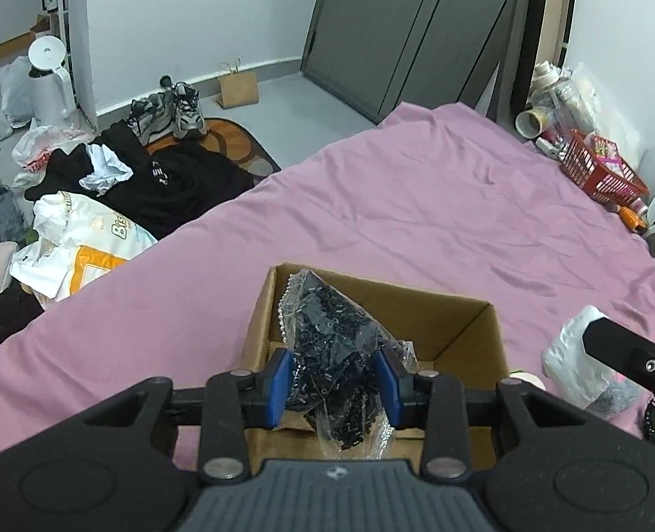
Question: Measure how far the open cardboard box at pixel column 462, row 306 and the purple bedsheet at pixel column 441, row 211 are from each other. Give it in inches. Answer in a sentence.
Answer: Taking depth into account, the open cardboard box at pixel column 462, row 306 and the purple bedsheet at pixel column 441, row 211 are 8.1 in apart.

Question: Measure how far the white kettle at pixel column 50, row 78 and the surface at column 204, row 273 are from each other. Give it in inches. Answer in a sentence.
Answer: Taking depth into account, the white kettle at pixel column 50, row 78 and the surface at column 204, row 273 are 39.2 in apart.

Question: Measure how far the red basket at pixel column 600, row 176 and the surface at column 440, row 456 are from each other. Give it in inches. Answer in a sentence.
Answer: Taking depth into account, the red basket at pixel column 600, row 176 and the surface at column 440, row 456 are 27.8 in apart.

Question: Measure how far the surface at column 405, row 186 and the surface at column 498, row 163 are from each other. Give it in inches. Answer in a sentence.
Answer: Taking depth into account, the surface at column 405, row 186 and the surface at column 498, row 163 are 6.9 in apart.

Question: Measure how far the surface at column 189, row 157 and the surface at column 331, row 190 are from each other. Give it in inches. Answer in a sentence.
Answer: Taking depth into account, the surface at column 189, row 157 and the surface at column 331, row 190 are 28.6 in apart.

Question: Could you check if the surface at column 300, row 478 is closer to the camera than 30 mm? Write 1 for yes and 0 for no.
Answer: 0

